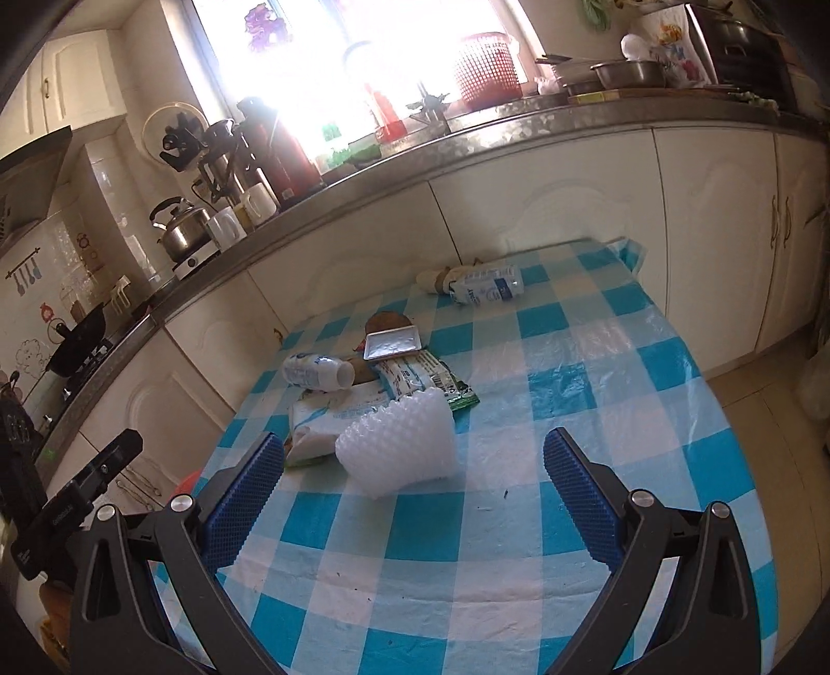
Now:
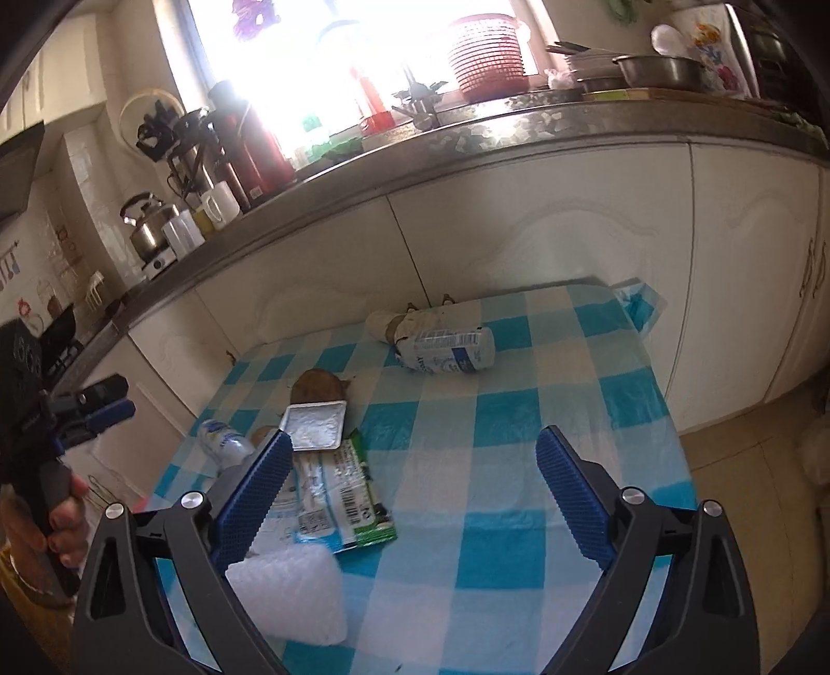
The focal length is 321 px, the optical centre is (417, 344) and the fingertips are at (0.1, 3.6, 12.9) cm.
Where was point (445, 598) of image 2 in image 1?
[528, 429]
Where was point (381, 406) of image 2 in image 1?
[442, 330]
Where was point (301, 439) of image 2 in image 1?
[386, 351]
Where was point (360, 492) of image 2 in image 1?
[444, 375]
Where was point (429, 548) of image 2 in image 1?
[506, 401]
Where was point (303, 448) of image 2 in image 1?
[389, 356]
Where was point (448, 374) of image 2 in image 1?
[491, 303]
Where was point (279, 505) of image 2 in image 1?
[371, 404]
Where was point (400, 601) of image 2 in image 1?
[493, 442]
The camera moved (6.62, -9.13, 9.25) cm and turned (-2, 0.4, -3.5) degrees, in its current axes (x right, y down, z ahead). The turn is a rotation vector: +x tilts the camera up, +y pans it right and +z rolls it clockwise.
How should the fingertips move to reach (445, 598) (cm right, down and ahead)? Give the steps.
In image 1: (528, 429)
Lens distortion: too large to triangulate
Depth by eye ≈ 15.1 cm
Right of the camera ≈ 1.7 cm
Down from the camera ≈ 15.7 cm
From the fingertips = (right, down, depth) - fingertips = (1.7, 15.7, 15.1) - (0.1, 3.6, 12.9) = (1.6, 12.1, 2.2) cm
Between the fingers? no
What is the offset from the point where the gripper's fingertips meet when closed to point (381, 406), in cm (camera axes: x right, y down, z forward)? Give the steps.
In image 1: (442, 330)
Lens distortion: small
Without the rotation = (442, 330) rotated by (2, -0.4, 3.5) degrees = (441, 320)
Shift in y = 320 - 406 = -86 px
Pixels from centre = 320 - 344 = -24 px
Depth = (focal length × move down - pixels from centre × move ahead) / shift = (321 × (-9.13) - (-24) × 9.25) / (-86) = (-2930.73 - (-222)) / (-86) = -2708.73 / (-86) = 31.5 cm
Right of the camera = (x - centre x) × depth / focal length = (381 - 417) × 31.5 / 321 = -3.5 cm
Down from the camera = (y - centre y) × depth / focal length = (406 - 344) × 31.5 / 321 = 6.1 cm
From the fingertips = (right, down, depth) - fingertips = (-3.5, 6.1, 31.5) - (0.1, 3.6, 12.9) = (-3.6, 2.5, 18.6) cm
Between the fingers? no
